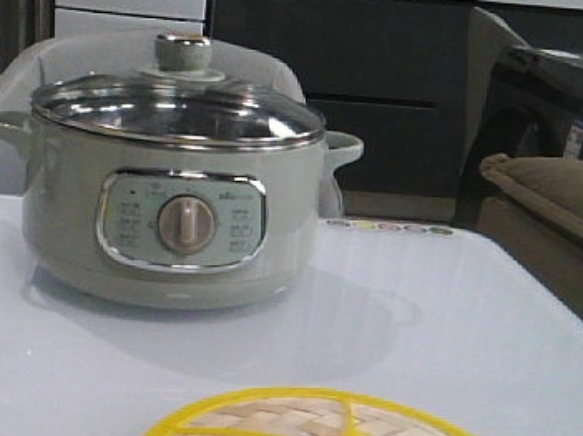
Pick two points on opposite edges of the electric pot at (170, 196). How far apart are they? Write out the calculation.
Actual span ≈ 18.1 cm
Edge pixels: (172, 77), (177, 306)
Apparent span = √((177 - 172)² + (306 - 77)²) = 229 px
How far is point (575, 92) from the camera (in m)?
1.808
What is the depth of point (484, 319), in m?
0.680
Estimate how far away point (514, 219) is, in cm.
161.5
